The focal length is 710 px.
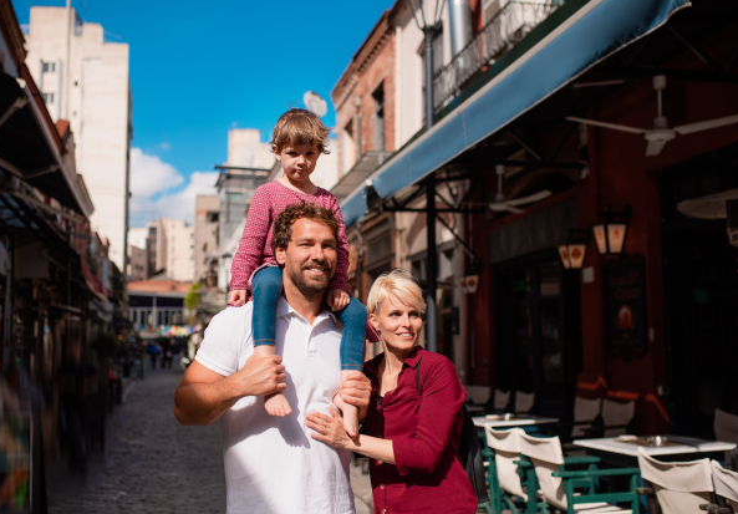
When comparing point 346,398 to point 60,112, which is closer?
point 346,398

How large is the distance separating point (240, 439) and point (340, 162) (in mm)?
23617

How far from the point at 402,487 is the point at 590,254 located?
7256mm

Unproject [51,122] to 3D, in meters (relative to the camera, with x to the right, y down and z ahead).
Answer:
(-6.44, -2.73, 14.35)

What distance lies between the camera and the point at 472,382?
44.5 ft

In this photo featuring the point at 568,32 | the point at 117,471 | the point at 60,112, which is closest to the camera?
the point at 568,32

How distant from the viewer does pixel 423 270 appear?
54.0 ft

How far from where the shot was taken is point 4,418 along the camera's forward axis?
11.8 ft

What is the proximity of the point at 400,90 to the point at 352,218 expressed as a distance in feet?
32.9

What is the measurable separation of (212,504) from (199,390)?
6.07 m

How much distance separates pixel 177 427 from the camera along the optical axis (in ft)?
51.2

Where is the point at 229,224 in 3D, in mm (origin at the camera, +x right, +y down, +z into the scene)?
(-12402, -2879, 62960)

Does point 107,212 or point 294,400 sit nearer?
point 294,400

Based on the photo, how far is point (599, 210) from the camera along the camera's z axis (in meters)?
9.25

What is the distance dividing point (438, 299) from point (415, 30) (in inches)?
281

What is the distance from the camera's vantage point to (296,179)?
9.91ft

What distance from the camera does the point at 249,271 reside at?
112 inches

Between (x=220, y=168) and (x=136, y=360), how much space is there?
28.8 meters

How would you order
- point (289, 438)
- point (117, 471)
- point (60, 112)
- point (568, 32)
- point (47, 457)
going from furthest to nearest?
point (60, 112), point (117, 471), point (47, 457), point (568, 32), point (289, 438)

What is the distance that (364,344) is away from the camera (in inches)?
108

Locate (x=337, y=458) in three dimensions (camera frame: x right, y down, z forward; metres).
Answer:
(-0.11, 0.74, 2.58)

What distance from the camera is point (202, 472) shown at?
1005 cm
